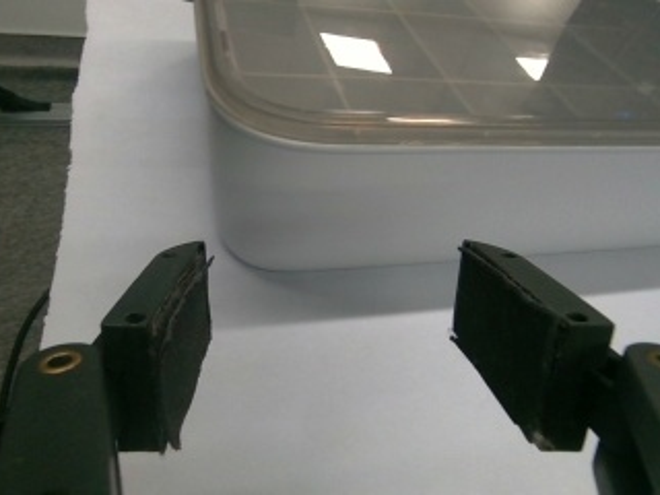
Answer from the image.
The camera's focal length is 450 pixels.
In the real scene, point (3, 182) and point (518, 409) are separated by 1.217 meters, point to point.
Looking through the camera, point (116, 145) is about 0.238 meters away.
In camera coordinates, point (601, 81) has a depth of 0.274 meters.
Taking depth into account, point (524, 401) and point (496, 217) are 0.132 meters apart.
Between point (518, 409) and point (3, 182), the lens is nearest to point (518, 409).
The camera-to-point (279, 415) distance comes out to 0.163 meters.
